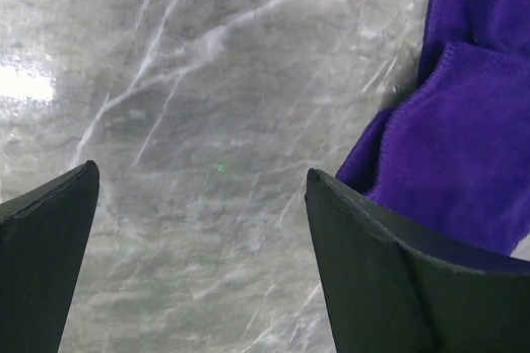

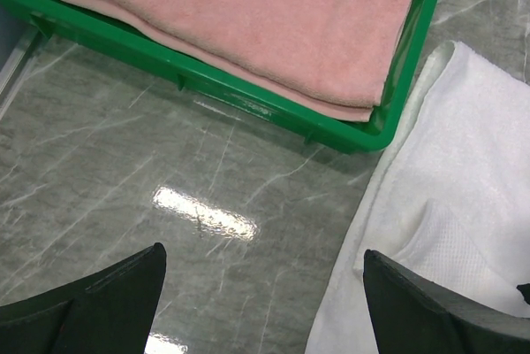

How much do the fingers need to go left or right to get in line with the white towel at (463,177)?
194 millimetres right.

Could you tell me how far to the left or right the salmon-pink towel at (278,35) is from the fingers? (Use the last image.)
Best guess: 4 millimetres right.

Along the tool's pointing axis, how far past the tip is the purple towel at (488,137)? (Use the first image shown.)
91 millimetres or so.

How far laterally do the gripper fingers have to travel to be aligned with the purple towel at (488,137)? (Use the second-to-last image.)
It comes to 194 millimetres right.

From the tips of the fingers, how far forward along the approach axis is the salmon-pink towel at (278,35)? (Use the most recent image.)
Estimated 249 millimetres.

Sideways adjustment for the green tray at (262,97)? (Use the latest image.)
For the green tray at (262,97): 8 millimetres left.

